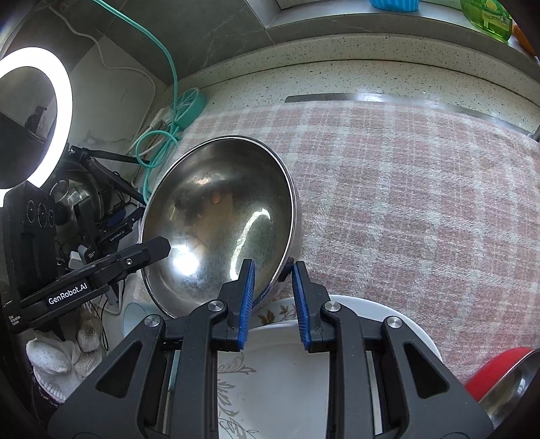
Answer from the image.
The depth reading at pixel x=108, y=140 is 36.7 cm.
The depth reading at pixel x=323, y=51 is 25.8 cm.
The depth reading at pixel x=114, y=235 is 29.1 cm.
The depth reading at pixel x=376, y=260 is 14.2 cm.
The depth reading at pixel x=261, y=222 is 16.4 cm.
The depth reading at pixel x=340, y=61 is 26.2 cm.
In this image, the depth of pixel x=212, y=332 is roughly 6.5 cm.
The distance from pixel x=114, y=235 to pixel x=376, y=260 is 38.7 cm.
